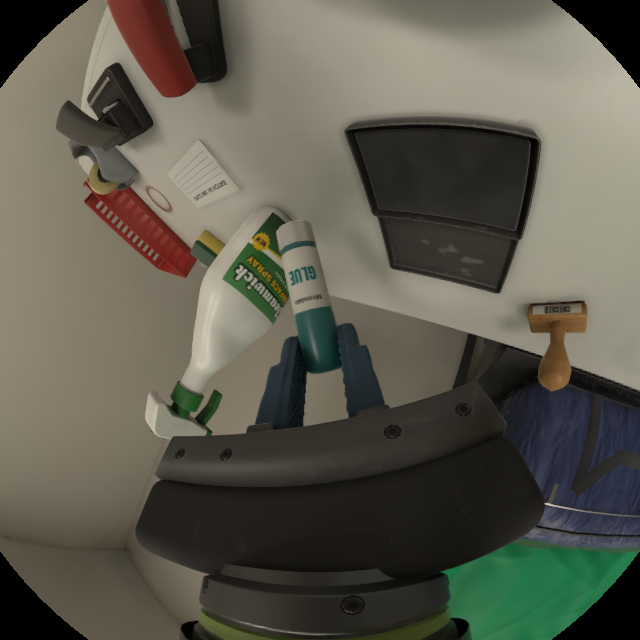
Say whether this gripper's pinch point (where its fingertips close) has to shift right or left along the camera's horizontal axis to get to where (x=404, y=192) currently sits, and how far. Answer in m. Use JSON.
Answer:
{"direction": "right", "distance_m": 0.054}

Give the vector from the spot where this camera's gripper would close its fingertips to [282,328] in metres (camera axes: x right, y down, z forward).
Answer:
(-0.156, 0.020, 0.819)

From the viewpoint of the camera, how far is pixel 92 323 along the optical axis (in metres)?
0.583

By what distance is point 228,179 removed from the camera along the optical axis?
21.4cm

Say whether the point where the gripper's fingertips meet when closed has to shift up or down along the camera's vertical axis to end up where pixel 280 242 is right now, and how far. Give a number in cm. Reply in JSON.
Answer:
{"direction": "up", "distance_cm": 6.5}

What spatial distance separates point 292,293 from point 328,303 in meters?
0.023

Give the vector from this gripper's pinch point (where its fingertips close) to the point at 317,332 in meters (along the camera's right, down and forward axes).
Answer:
(-0.003, -0.008, -0.018)

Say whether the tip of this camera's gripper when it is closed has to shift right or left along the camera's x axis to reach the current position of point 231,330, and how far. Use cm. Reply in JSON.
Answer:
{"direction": "left", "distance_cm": 8.7}

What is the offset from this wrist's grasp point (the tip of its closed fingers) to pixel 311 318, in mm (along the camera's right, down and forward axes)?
(-6, -16, -17)

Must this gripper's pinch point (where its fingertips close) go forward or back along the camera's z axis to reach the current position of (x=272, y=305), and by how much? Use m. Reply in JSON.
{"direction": "forward", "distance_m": 0.096}

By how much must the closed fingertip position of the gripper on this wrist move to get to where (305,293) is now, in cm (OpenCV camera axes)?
(-1.0, -3.0, -1.5)

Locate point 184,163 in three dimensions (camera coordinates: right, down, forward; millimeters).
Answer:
(-163, -188, 210)

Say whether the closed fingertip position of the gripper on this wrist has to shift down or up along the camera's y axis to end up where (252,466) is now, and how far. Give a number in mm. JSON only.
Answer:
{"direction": "down", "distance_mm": 26}

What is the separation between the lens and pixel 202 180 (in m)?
0.232

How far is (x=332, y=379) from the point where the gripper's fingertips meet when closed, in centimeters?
65.9

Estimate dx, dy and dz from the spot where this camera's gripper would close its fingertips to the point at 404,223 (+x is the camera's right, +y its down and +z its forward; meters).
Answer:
(0.066, -0.092, 0.017)

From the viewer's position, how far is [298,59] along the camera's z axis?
0.260 ft

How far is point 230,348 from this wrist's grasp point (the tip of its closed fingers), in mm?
117

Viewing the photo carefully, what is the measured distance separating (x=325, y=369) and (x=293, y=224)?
0.091 m

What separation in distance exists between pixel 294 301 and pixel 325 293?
0.76 inches
